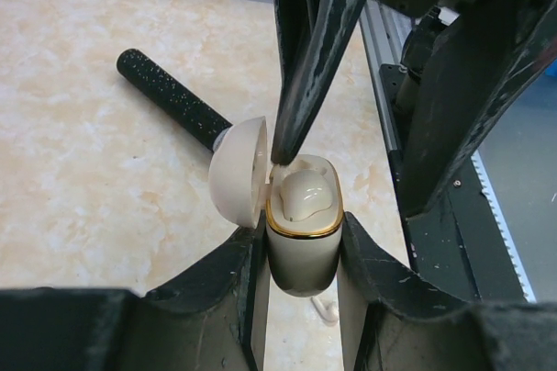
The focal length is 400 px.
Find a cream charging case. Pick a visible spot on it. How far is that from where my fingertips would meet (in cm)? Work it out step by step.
Where the fingertips would meet: pixel (301, 222), depth ≈ 14.9 cm
Cream charging case: pixel (299, 197), depth ≈ 11.1 cm
Ahead = object depth - fingertip depth = 11.1 - 14.9 = -3.8 cm
Right of the fingertips ≈ -0.1 cm
Down from the fingertips ≈ -1.2 cm
Distance = √(ahead² + right² + down²) = √((-3.8)² + (-0.1)² + (-1.2)²) = 4.0 cm
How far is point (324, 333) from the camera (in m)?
0.360
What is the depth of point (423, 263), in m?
0.424
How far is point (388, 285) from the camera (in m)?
0.080
